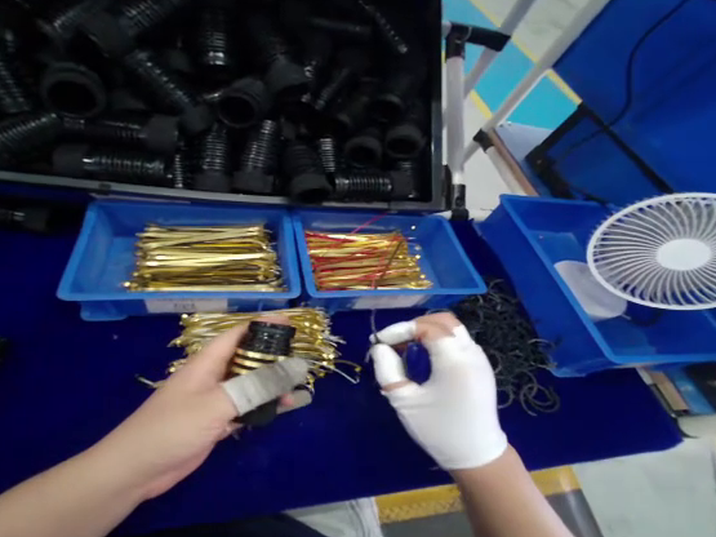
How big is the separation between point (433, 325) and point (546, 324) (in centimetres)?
25.1

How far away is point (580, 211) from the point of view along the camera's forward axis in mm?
567

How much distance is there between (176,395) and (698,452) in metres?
2.197

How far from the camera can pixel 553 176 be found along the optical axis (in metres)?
0.755

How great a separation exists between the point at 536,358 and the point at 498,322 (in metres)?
0.073

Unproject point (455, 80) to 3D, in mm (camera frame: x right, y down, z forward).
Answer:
(157, -410, 667)

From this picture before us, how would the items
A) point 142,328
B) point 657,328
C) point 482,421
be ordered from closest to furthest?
1. point 482,421
2. point 142,328
3. point 657,328

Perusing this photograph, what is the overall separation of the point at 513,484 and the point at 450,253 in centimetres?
30.5

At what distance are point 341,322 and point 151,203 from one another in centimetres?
26.3

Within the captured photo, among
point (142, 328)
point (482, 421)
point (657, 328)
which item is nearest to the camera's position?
point (482, 421)

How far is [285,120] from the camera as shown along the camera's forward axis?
0.429 meters

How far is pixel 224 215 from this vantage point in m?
0.434

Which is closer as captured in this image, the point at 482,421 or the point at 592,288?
the point at 482,421

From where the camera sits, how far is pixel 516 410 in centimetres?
43.5

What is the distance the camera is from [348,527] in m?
0.401

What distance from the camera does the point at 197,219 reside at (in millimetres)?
432

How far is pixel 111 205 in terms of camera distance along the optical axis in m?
0.397

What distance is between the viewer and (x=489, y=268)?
21.99 inches

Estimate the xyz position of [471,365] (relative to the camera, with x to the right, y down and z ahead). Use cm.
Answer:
(7.5, 8.8, 28.4)

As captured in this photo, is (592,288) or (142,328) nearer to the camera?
(142,328)

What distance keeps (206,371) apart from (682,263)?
1.462 ft

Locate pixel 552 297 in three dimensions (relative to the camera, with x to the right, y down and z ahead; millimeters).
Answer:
(220, 43, 483)
